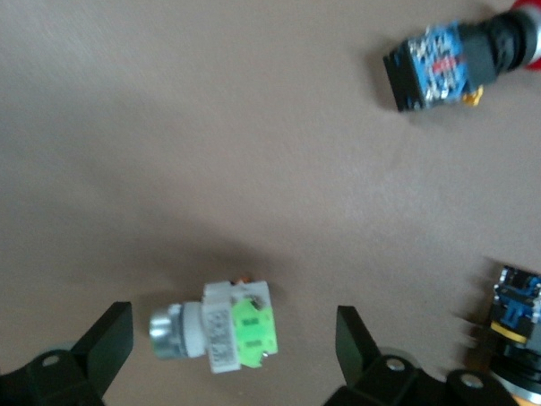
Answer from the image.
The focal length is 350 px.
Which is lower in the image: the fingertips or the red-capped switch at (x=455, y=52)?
The fingertips
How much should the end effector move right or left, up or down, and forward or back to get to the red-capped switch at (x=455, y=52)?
Right by 0.101 m; up by 0.127 m; forward by 0.004 m
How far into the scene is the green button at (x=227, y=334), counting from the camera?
Around 0.165 m
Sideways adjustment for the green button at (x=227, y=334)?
Left by 0.004 m
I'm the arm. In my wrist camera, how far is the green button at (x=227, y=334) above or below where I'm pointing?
Down by 0.005 m
